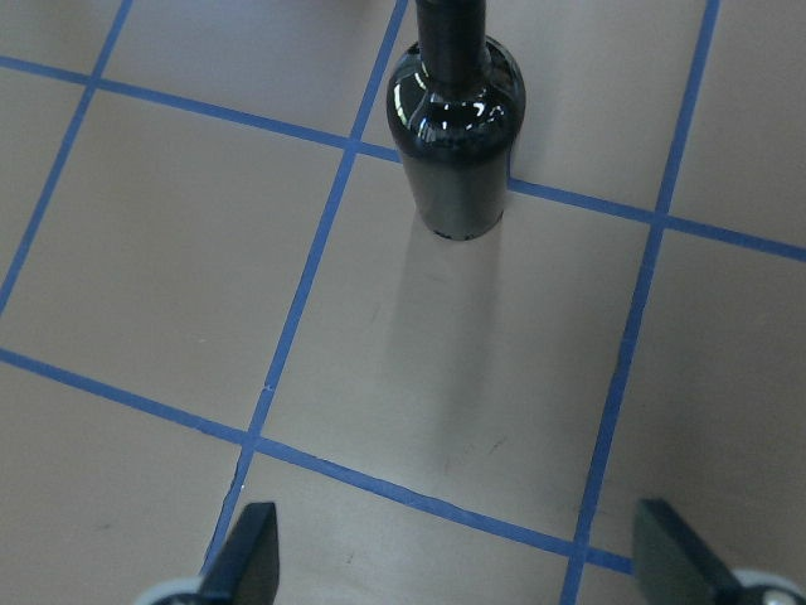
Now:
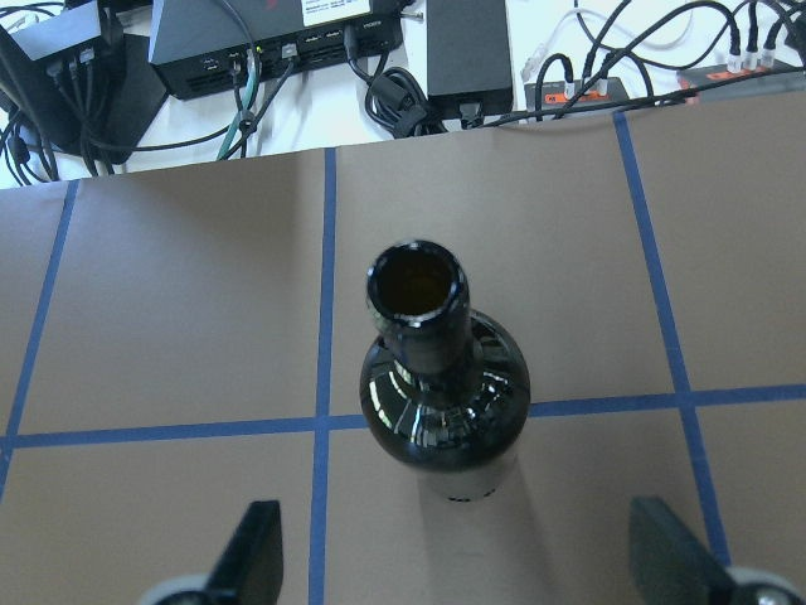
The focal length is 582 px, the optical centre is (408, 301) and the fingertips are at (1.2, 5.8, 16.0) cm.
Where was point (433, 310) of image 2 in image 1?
out of view
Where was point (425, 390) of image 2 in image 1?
[438, 78]
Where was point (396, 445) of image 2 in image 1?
[406, 140]
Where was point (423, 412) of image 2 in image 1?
[432, 100]
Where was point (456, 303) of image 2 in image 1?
out of view
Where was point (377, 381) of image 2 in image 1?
[402, 82]
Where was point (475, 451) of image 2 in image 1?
[461, 155]
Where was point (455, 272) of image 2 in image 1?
out of view
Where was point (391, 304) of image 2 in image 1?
out of view
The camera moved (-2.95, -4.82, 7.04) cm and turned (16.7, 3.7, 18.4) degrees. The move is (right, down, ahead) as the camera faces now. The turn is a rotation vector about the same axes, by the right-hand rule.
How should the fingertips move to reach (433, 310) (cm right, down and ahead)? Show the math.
Same point in image 1: out of view, so can't triangulate
Depth: about 16.9 cm
Right of the camera = (x - centre x) * depth / focal length = (433 - 408) * 16.9 / 582 = 0.7 cm
Down from the camera = (y - centre y) * depth / focal length = (310 - 301) * 16.9 / 582 = 0.3 cm
From the fingertips = (right, down, depth) - fingertips = (0.7, 0.3, 16.9) - (1.2, 5.8, 16.0) = (-0.5, -5.5, 0.9) cm
If I closed now, would that point be between the fingertips? no
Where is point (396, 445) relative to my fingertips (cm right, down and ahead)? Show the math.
Same point in image 1: (406, 140)
Lens distortion: small
Without the rotation = (406, 140) rotated by (-16.7, -3.7, -18.4) degrees = (347, 325)
Shift in y = 325 - 445 = -120 px
Pixels from centre = 325 - 301 = 24 px
Depth = (focal length * move down - pixels from centre * move ahead) / shift = (582 * (-4.82) - 24 * 7.04) / (-120) = (-2805.24 - 168.96) / (-120) = -2974.2 / (-120) = 24.8 cm
Right of the camera = (x - centre x) * depth / focal length = (396 - 408) * 24.8 / 582 = -0.5 cm
Down from the camera = (y - centre y) * depth / focal length = (445 - 301) * 24.8 / 582 = 6.1 cm
From the fingertips = (right, down, depth) - fingertips = (-0.5, 6.1, 24.8) - (1.2, 5.8, 16.0) = (-1.7, 0.3, 8.8) cm
If I closed now, would that point be between the fingertips? no
